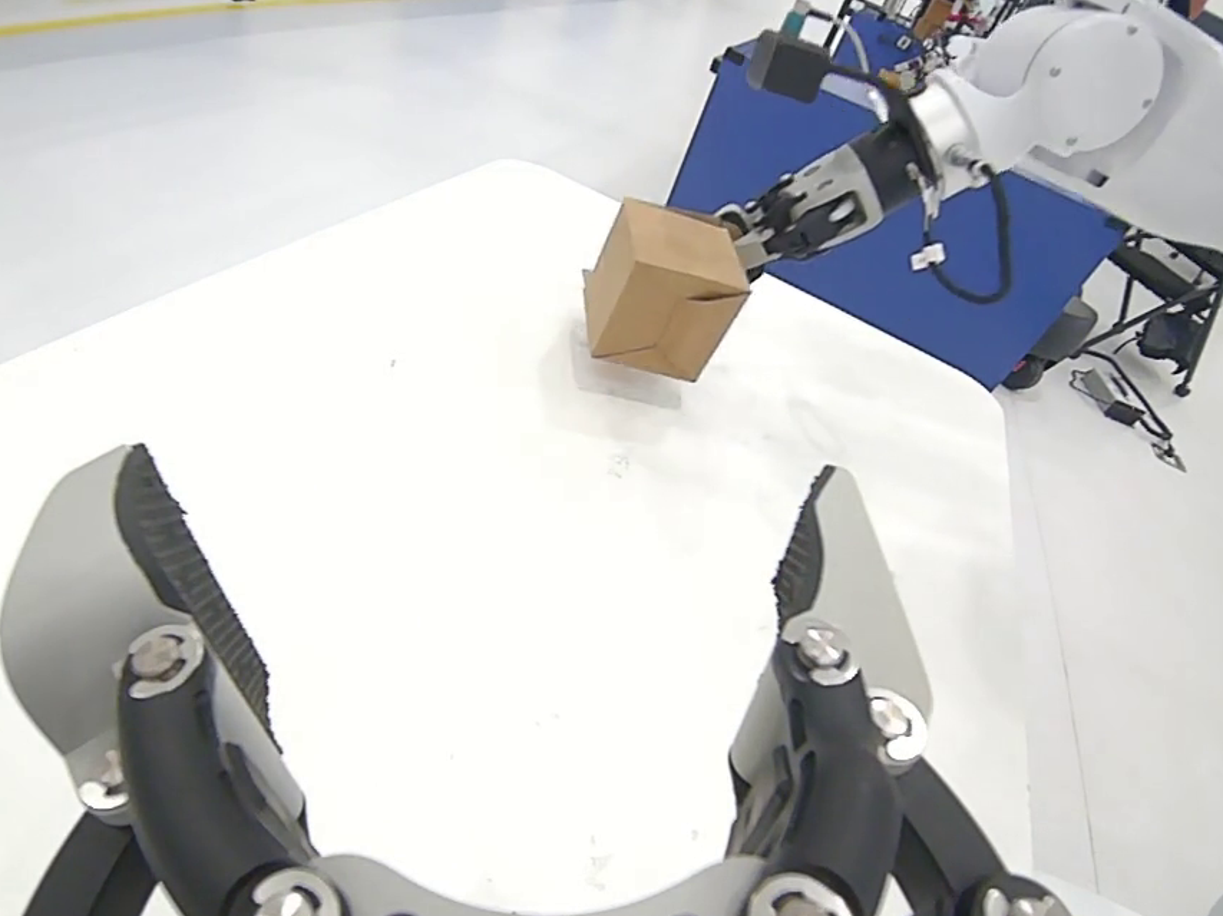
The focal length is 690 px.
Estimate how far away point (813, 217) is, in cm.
46.0
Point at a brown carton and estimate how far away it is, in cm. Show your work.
Pixel: (664, 290)
Endpoints: (645, 369), (683, 214)
Apparent size = √((683 - 645)² + (369 - 214)²) = 160 px
Real size ≈ 11.3 cm
Distance from the camera = focal length · real size / apparent size = 690 · 11.3 / 160 = 48.7 cm
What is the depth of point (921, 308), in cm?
107.3
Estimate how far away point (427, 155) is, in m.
2.520
